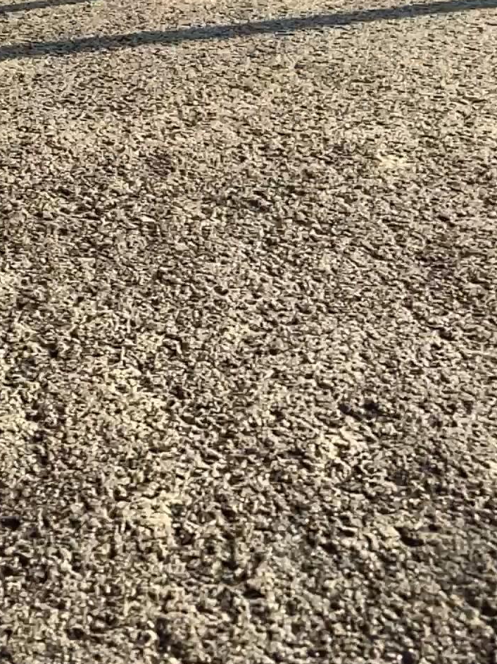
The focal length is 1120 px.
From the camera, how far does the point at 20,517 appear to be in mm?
471

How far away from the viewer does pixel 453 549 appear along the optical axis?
44 centimetres

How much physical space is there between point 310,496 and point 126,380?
13 cm

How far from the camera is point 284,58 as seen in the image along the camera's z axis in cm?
106

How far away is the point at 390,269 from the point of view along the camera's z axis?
2.13 feet

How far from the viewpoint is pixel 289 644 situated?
40cm

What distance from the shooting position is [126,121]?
0.89 meters

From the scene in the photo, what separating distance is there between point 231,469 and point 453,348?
147mm

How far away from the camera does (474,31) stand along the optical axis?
1138 mm

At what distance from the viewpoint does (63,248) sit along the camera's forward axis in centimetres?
69

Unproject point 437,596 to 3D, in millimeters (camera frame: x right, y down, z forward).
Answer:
(72, 100, 419)

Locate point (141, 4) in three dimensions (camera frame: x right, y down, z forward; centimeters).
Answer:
(-13, -39, 134)

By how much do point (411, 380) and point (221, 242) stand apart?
187 millimetres

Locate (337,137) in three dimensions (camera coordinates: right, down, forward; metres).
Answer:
(0.07, -0.15, 0.84)

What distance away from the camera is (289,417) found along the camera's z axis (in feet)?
1.73
